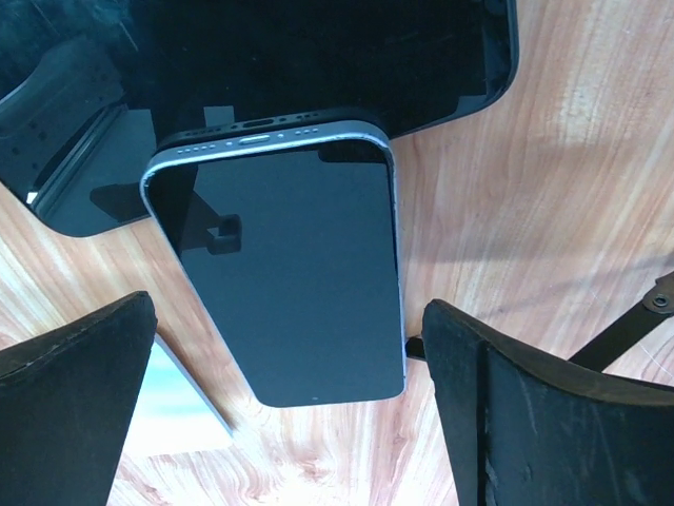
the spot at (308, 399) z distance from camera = 8.4 inches.
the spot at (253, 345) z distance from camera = 7.1 inches.
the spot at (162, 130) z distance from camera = 4.7 inches.
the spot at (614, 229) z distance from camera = 6.5 inches.
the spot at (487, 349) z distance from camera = 3.9 inches.
